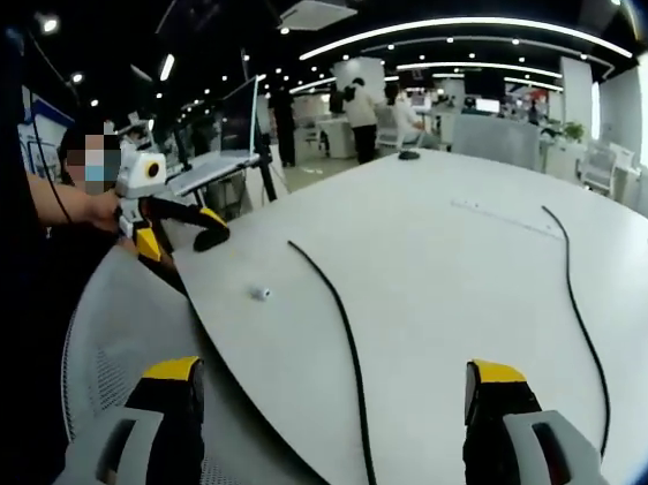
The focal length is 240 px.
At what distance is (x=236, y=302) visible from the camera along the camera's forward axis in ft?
1.179

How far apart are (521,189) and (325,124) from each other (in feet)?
13.250

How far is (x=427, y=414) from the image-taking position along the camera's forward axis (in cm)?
17.3

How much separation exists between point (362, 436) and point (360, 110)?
3.532 meters

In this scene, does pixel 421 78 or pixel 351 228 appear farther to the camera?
pixel 421 78

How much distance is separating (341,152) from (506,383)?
169.69 inches

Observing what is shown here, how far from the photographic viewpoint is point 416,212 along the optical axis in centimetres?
52.7

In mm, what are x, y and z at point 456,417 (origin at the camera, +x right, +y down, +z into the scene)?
(124, 164, 160)

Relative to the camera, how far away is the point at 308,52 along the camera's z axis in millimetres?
4065

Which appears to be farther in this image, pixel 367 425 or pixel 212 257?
pixel 212 257

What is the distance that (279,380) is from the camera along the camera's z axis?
23.4 cm

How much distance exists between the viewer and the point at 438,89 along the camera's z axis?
174.72 inches

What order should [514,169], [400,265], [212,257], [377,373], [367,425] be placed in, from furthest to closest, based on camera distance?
1. [514,169]
2. [212,257]
3. [400,265]
4. [377,373]
5. [367,425]

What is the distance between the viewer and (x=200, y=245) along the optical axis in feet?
1.718

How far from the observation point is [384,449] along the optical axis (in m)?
0.152

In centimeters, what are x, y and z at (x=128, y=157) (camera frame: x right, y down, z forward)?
(-28.8, -12.7, 25.7)

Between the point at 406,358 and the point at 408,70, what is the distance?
3.905 m

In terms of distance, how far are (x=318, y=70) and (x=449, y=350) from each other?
656.1 centimetres

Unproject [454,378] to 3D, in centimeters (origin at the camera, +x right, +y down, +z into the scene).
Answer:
(13.5, 14.0, 19.7)

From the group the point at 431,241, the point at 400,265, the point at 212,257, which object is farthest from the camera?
the point at 212,257

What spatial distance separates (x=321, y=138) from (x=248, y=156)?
4.047 meters

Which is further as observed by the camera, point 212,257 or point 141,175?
point 212,257

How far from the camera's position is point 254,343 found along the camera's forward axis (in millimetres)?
285
